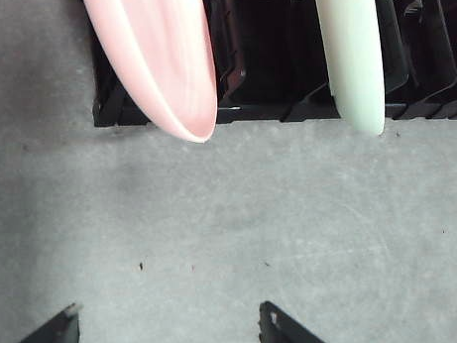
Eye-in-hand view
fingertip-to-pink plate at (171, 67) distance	25.9 centimetres
